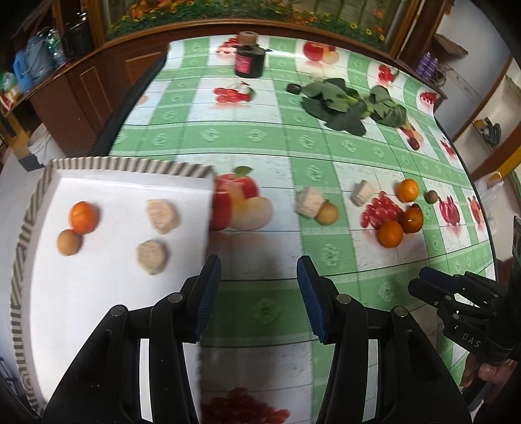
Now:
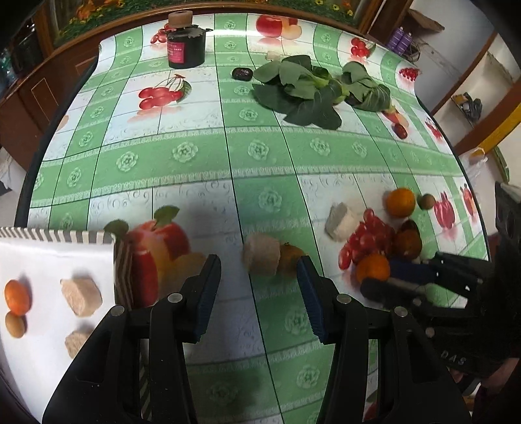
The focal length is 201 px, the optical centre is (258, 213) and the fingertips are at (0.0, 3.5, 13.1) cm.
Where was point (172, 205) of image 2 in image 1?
[246, 166]
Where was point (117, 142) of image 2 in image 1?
[200, 121]
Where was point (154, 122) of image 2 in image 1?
[229, 112]
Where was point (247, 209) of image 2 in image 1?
[298, 176]
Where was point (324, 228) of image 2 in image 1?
[350, 197]
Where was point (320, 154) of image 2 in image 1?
[349, 151]
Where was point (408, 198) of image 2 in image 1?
[412, 186]
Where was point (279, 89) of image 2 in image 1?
[321, 103]
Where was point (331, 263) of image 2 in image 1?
[354, 220]
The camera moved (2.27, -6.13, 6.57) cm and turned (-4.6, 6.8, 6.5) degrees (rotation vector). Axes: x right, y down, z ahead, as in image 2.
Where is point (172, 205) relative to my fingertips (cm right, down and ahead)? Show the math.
In image 1: (246, 166)
Lens distortion: small
Without the rotation = (246, 166) rotated by (4.6, -6.8, -6.5) degrees = (215, 151)
Disparity in y = 151 - 205 = -54 px
Pixels from centre = 151 - 213 = -62 px
Depth = (focal length * move down - pixels from centre * move ahead) / disparity = (201 * (-6.13) - (-62) * 6.57) / (-54) = (-1232.13 - (-407.34)) / (-54) = -824.79 / (-54) = 15.3 cm
Right of the camera: about -7.0 cm
Down from the camera: about -0.6 cm
From the fingertips = (right, down, depth) - fingertips = (-7.0, -0.6, 15.3) - (0.0, 3.5, 13.1) = (-7.0, -4.1, 2.2) cm
Between the fingers? no
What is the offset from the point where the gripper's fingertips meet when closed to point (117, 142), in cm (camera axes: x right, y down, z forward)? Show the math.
In image 1: (200, 121)
Lens distortion: too large to triangulate
Depth: about 16.1 cm
Right of the camera: about -14.6 cm
Down from the camera: about -7.3 cm
From the fingertips = (right, down, depth) - fingertips = (-14.6, -7.3, 16.1) - (0.0, 3.5, 13.1) = (-14.6, -10.8, 3.0) cm
Between the fingers? no
